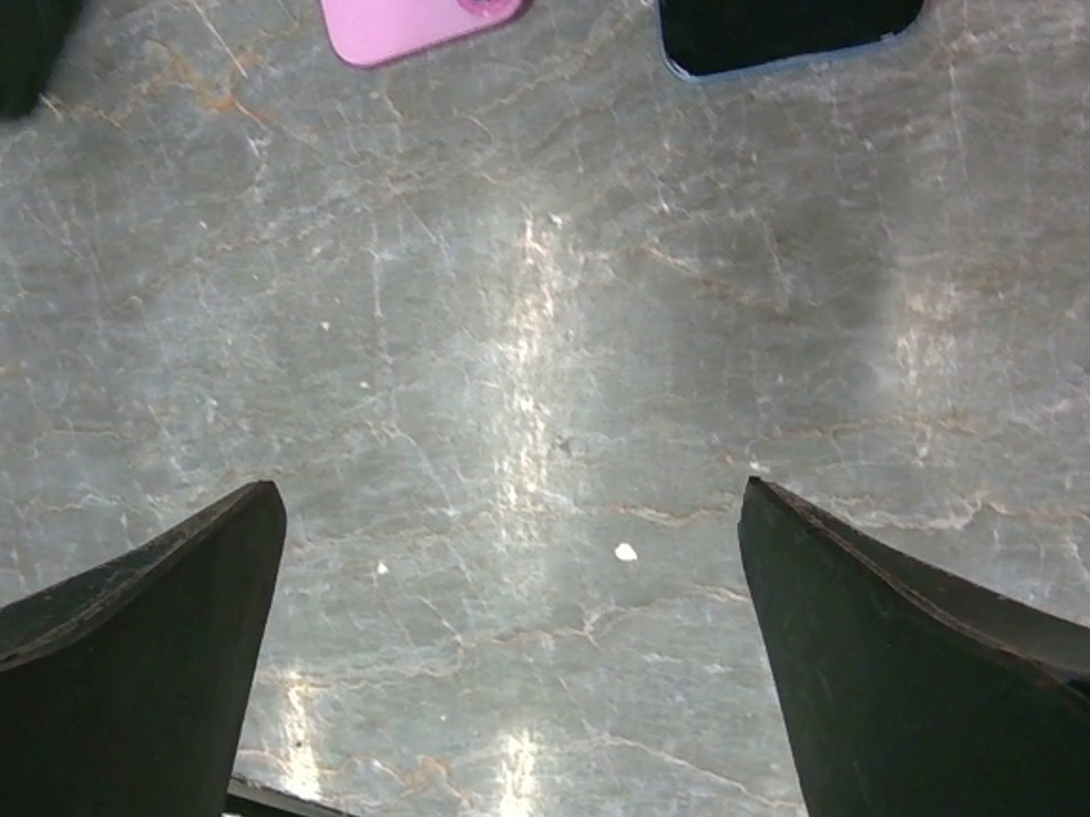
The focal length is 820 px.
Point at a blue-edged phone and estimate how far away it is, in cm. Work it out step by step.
Pixel: (761, 6)
Edge pixels: (660, 14), (918, 14)
Apparent span = 918 - 660 = 258 px
Real span ≈ 6.8 cm
Depth = focal length · real span / apparent span = 820 · 6.8 / 258 = 21.6 cm
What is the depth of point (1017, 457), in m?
0.237
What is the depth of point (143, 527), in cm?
35.9
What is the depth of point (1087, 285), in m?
0.221
